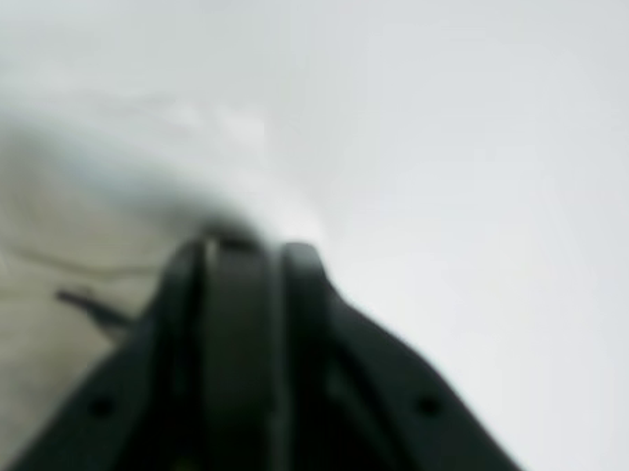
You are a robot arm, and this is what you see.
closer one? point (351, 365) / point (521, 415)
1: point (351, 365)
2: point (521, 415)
1
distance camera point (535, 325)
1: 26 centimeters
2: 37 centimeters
2
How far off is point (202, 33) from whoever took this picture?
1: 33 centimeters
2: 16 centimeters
1
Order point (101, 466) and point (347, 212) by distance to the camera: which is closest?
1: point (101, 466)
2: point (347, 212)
1
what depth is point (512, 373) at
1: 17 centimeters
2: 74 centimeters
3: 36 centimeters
3
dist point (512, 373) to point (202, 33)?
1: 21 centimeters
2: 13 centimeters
1
